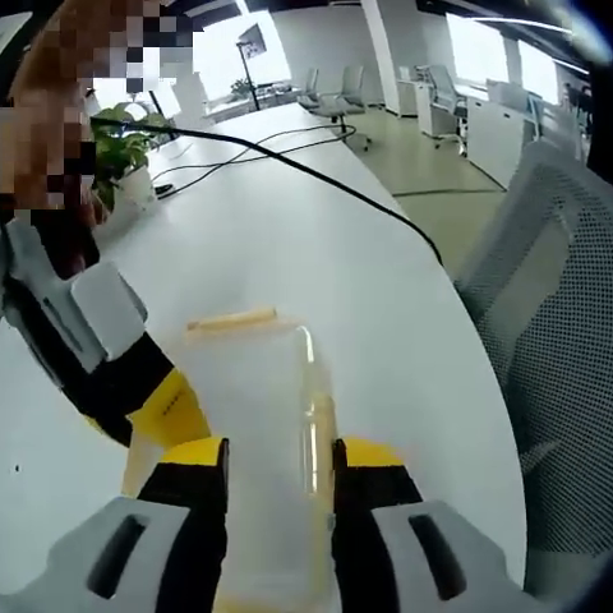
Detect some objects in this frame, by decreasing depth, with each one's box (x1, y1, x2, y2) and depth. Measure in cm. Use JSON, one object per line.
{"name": "green potted plant", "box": [231, 79, 252, 101], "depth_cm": 258.3}
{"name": "white cabinet", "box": [415, 83, 457, 137], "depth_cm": 235.2}
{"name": "gray mesh office chair", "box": [296, 68, 321, 111], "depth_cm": 218.5}
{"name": "green potted plant", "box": [92, 102, 169, 212], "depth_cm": 43.5}

